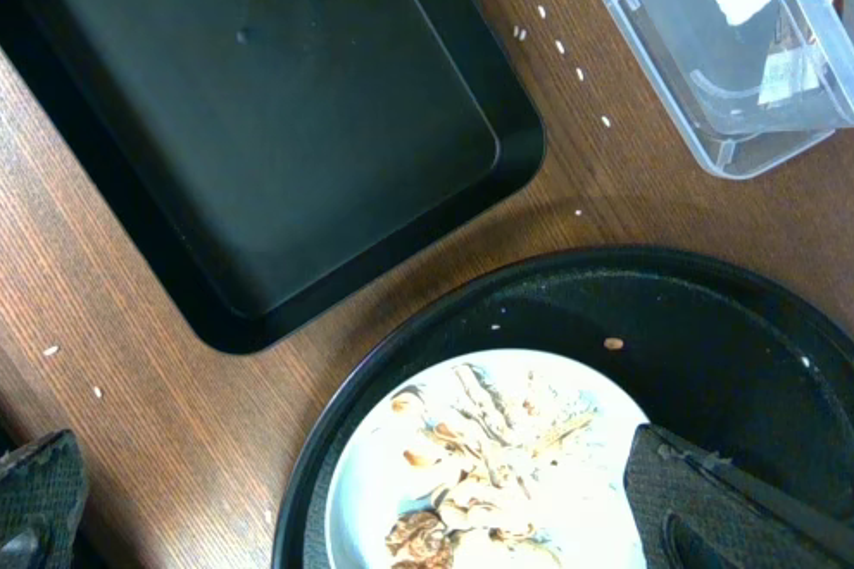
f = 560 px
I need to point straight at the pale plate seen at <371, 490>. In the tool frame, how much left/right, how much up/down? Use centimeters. right 0.7 cm, down 17.5 cm
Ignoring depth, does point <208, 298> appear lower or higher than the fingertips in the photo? higher
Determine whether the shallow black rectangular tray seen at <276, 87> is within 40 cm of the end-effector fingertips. yes
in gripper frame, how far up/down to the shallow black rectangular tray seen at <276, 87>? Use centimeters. up 2.6 cm
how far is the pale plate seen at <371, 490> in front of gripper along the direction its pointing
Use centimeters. 14.8 cm
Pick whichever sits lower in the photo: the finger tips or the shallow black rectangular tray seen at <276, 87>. the finger tips
